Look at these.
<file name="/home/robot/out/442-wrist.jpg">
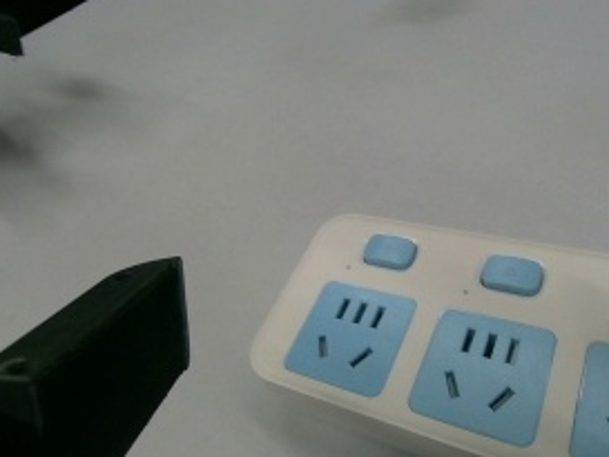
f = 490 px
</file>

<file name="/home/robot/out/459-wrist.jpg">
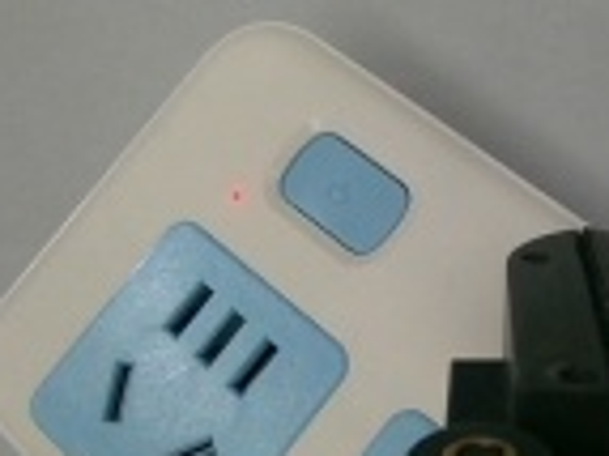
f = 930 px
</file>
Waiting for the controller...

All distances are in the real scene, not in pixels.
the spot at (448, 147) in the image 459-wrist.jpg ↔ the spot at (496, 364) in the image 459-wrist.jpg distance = 4cm
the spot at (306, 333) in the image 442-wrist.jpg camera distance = 16cm
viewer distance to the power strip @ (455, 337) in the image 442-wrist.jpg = 14cm
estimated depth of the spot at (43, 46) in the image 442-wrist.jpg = 54cm
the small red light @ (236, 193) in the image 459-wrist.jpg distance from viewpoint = 13cm
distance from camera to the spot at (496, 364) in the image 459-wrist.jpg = 9cm
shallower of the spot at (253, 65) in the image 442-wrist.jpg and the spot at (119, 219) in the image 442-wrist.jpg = the spot at (119, 219) in the image 442-wrist.jpg
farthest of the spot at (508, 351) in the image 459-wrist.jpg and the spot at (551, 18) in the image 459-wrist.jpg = the spot at (551, 18) in the image 459-wrist.jpg
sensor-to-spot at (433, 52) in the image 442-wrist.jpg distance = 29cm
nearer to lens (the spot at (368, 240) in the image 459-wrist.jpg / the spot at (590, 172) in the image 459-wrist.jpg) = the spot at (368, 240) in the image 459-wrist.jpg
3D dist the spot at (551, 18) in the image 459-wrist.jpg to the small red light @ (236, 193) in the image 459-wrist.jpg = 6cm
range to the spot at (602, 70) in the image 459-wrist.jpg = 15cm
